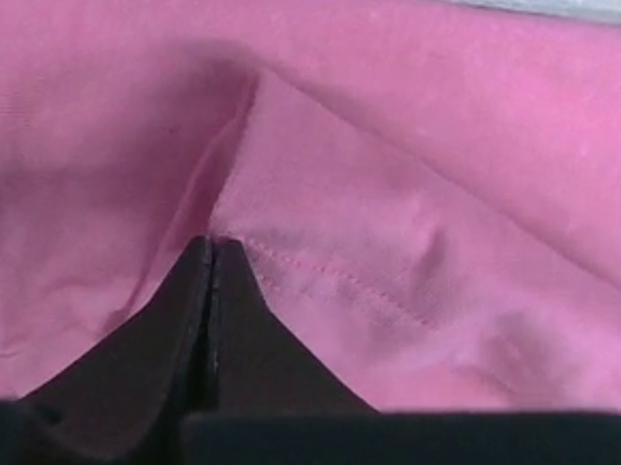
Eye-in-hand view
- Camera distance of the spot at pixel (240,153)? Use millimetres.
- 162 mm
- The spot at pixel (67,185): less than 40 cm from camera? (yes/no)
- Yes
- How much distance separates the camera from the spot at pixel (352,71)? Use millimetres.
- 180 mm
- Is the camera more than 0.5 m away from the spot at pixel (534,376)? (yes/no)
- No
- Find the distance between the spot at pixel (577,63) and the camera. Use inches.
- 7.7 in
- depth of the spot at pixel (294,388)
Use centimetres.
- 8.4 cm
